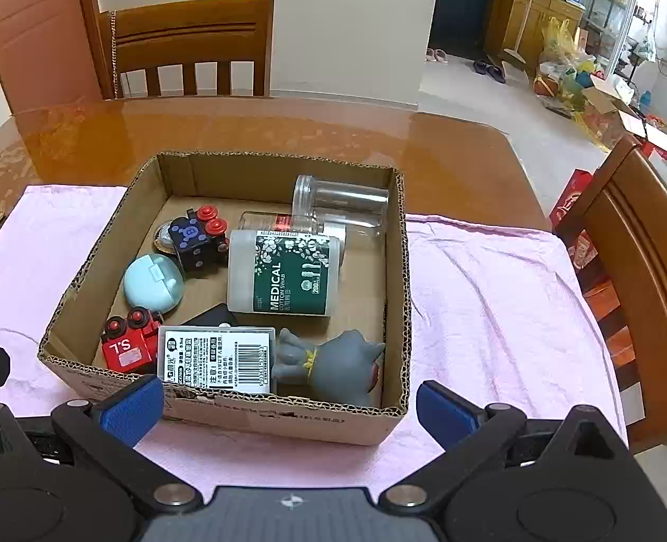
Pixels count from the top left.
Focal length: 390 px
Question: Determine whether the swab canister at (x=283, y=274) is positioned at a distance of less than 200 millimetres from the camera. Reply YES or NO.
Answer: NO

Question: The tabletop at (x=251, y=123) — depth?
Answer: Depth: 543 millimetres.

Question: Depth to the cardboard box at (x=247, y=403), please.
Answer: Depth: 216 millimetres.

Question: Which is nearer to us in this shot, pixel (x=46, y=523) or the pink cloth at (x=489, y=308)?
Answer: It's pixel (x=46, y=523).

